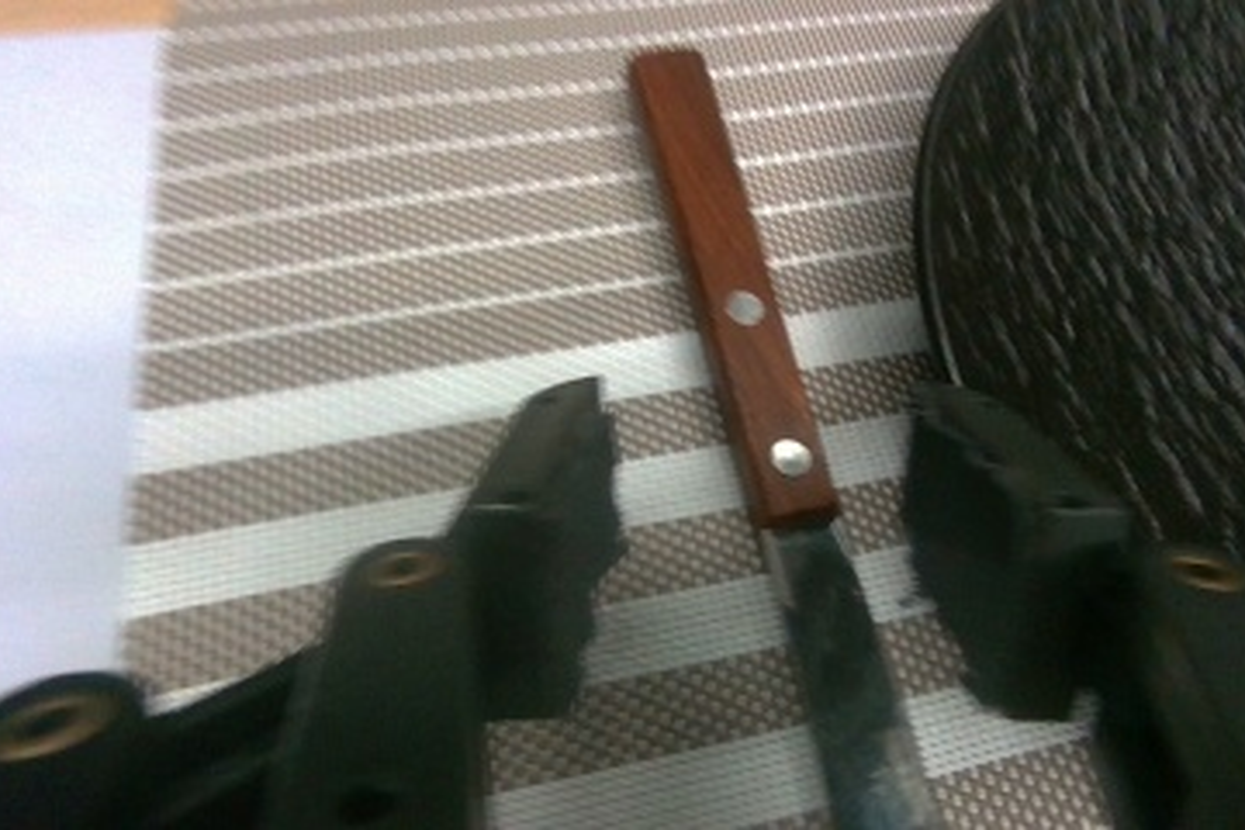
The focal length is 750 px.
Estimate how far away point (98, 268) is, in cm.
13.2
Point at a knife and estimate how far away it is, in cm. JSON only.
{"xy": [859, 724], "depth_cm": 10.4}
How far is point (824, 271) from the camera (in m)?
0.14
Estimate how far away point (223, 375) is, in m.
0.12
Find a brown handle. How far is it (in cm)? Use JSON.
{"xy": [741, 323], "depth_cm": 12.6}
